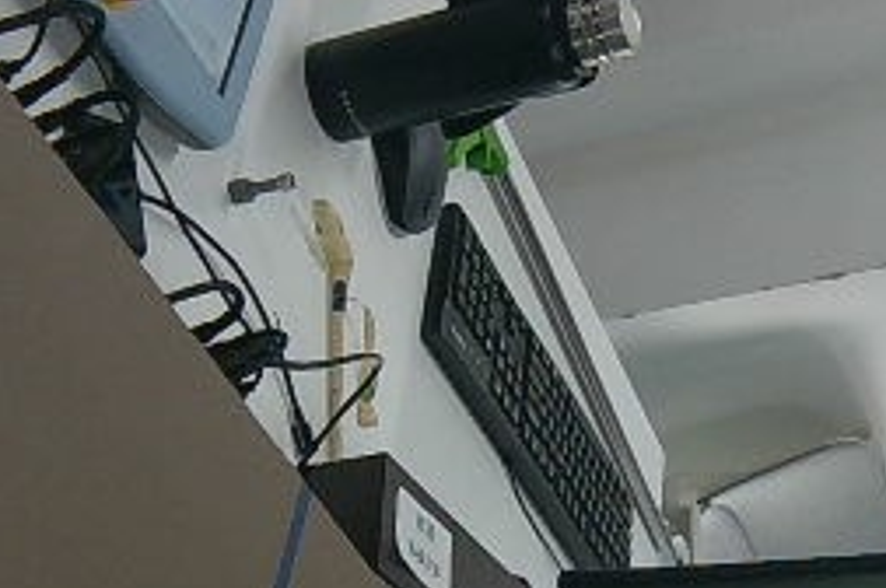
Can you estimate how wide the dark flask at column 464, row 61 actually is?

approx. 2.7in

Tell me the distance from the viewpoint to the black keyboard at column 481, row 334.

approx. 51.4in

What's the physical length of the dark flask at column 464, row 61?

approx. 9.0in

